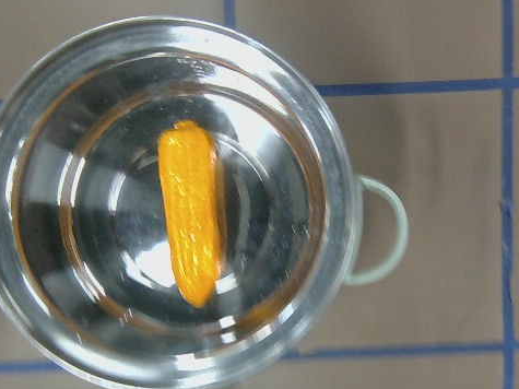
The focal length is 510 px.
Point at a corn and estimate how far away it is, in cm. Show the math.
Pixel: (186, 145)
Edges: (185, 120), (194, 305)
Size in the image = sqrt((194 - 185)**2 + (305 - 120)**2) = 185 px
Actual size ~ 13.6 cm
Distance = focal length * actual size / size in the image = 510 * 13.6 / 185 = 37.5 cm
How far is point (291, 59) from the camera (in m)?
0.437
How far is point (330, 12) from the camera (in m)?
0.435
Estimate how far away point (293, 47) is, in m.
0.436
